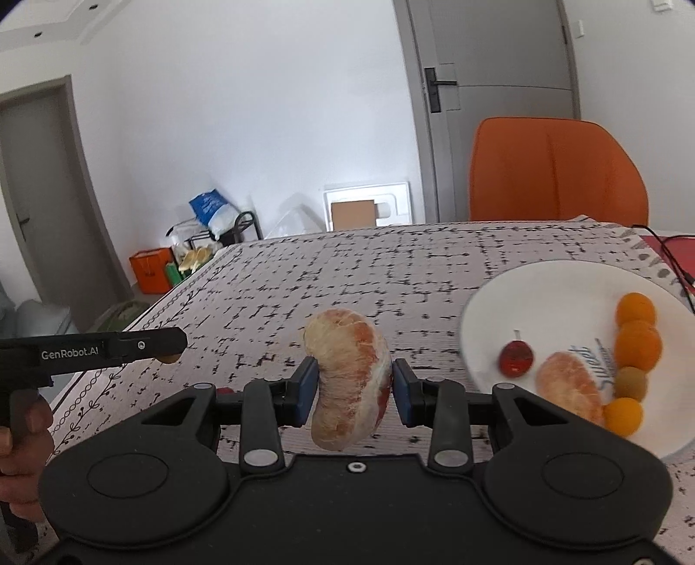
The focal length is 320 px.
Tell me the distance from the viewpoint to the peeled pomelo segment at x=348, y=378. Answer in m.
0.120 meters, roughly.
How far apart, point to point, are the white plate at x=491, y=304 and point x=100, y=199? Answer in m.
Straight line: 3.009 meters.
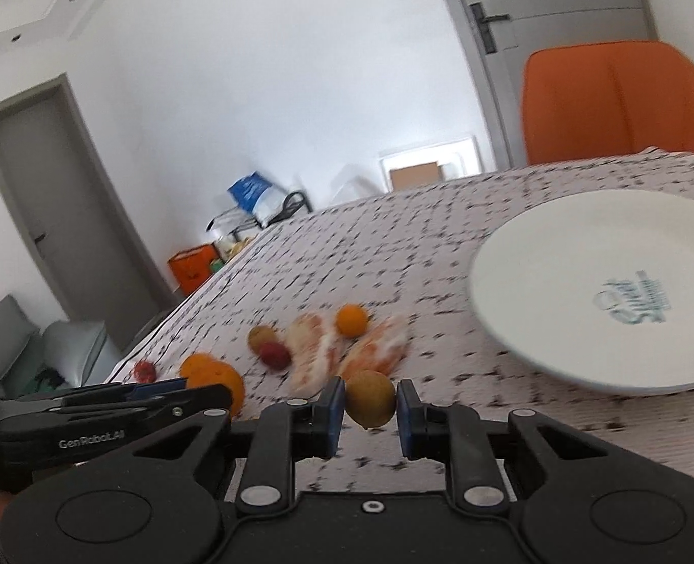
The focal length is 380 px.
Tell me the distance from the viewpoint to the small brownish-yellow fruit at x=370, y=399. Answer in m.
0.122 meters, roughly.
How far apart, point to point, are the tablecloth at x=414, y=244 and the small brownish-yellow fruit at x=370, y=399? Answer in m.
Straight line: 0.267 meters.
